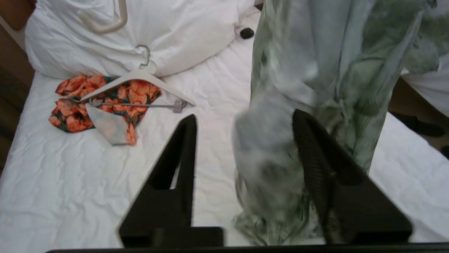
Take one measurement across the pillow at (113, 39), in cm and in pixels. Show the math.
Physical span: about 91.3 cm
Opposite edges: (25, 39), (233, 39)
Span in the image = 233 - 25 = 208 px
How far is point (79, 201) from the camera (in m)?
0.615
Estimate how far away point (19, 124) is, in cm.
87.4
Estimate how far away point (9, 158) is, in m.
0.768
